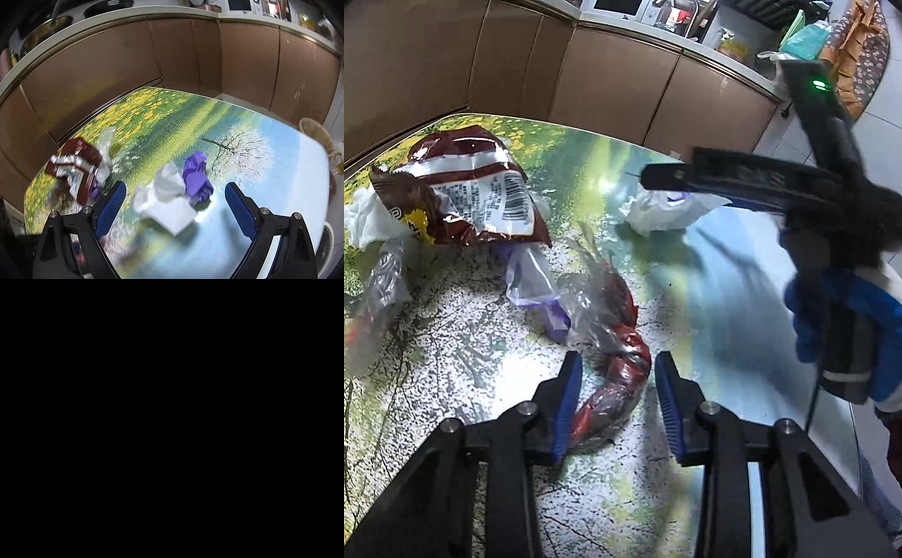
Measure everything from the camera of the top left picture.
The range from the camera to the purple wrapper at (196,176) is 13.3 cm.
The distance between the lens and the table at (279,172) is 14.5 cm.
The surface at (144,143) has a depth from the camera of 23.2 cm.
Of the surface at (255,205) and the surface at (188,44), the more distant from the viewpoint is the surface at (188,44).
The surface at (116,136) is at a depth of 26.2 cm.
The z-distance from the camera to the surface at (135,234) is 12.9 cm.
